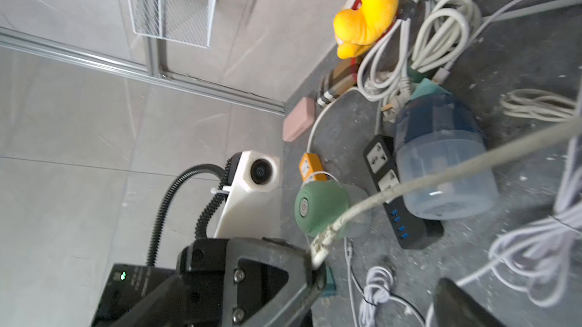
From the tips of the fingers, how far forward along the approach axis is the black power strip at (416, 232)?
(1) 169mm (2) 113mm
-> (1)
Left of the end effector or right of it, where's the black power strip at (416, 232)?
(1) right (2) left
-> (1)
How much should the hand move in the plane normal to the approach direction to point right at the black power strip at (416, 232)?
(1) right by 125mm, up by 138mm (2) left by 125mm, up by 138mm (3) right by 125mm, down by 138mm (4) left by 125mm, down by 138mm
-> (3)
